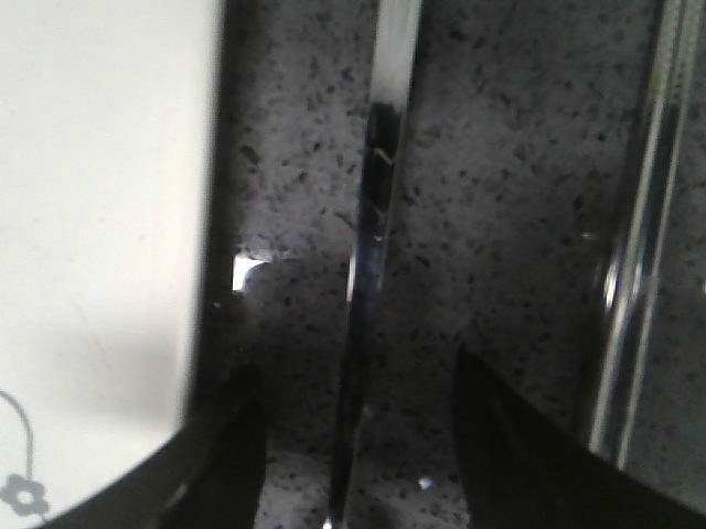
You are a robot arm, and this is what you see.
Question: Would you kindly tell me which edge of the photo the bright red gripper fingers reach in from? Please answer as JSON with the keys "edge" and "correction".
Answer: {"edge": "bottom", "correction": "The gripper fingers are black, not bright red."}

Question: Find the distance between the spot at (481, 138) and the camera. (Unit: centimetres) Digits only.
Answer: 11.4

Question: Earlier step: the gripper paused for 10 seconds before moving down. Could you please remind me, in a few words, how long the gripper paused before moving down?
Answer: 10 seconds

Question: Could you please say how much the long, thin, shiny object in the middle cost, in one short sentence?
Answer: I'm afraid I can't tell its price from the photo.

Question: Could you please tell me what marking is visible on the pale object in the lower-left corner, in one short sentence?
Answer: It has a small grey flower outline with a curved line above it.

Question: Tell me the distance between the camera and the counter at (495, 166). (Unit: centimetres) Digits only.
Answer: 11.5

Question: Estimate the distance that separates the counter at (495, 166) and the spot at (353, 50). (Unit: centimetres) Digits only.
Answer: 3.8

